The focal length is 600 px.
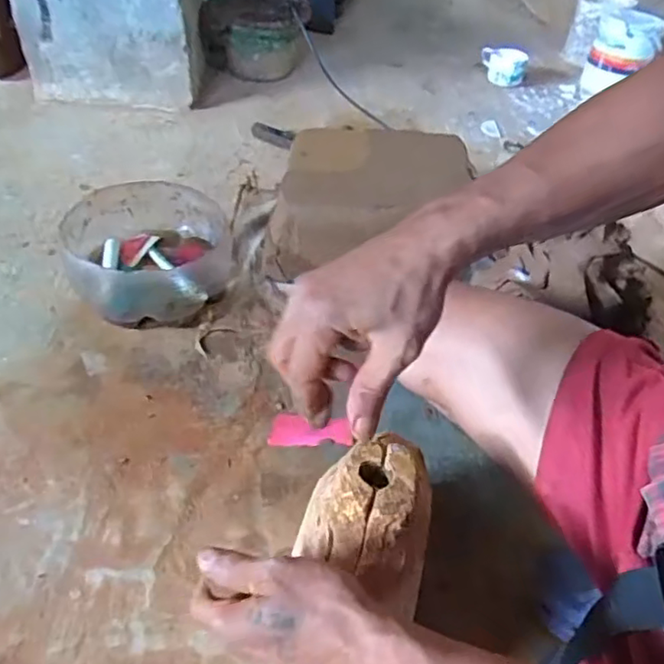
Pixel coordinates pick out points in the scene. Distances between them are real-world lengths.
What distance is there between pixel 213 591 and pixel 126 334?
1.868 ft

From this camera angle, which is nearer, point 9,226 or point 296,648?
point 296,648

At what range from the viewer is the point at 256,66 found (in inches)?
59.96

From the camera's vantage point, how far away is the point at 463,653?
0.319m

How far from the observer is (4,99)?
138.2 cm

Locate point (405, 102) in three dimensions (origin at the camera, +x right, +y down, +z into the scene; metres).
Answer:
(0.189, -0.584, 1.537)

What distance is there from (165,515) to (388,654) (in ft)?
1.447

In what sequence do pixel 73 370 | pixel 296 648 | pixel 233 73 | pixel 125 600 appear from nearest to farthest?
pixel 296 648 < pixel 125 600 < pixel 73 370 < pixel 233 73

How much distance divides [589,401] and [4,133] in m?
1.266

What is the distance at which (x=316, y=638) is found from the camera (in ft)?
1.139

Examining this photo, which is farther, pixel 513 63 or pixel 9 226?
pixel 513 63

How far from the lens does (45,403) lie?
2.634 ft

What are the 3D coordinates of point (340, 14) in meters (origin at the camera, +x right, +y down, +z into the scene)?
(0.028, -0.985, 1.879)

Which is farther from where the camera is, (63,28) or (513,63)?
(513,63)

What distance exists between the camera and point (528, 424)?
1.748ft

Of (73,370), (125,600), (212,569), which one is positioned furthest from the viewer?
(73,370)

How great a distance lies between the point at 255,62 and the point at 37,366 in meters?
1.004

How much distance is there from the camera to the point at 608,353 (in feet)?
1.739

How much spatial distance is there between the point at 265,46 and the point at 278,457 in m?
1.112

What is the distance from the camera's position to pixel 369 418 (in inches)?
14.84

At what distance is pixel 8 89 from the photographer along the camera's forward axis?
55.38 inches

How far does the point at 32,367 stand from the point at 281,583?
0.623 meters

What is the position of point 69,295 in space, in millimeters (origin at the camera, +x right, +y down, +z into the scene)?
(-410, -57, 957)
